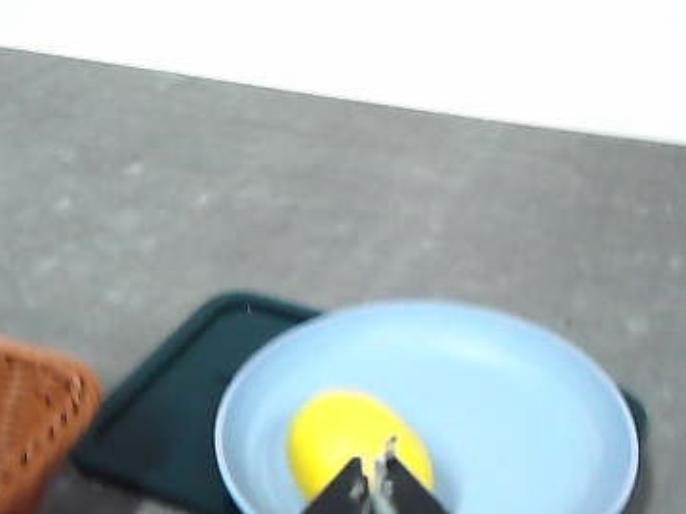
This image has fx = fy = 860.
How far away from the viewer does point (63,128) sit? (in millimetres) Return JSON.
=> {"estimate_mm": 789}
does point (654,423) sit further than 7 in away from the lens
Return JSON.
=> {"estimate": true}
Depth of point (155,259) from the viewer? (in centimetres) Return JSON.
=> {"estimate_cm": 59.8}
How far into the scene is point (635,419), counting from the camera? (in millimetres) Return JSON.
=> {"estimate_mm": 446}
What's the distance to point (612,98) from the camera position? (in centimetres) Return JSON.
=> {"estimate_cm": 74.0}
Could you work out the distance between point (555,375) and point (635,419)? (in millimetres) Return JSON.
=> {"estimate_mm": 48}
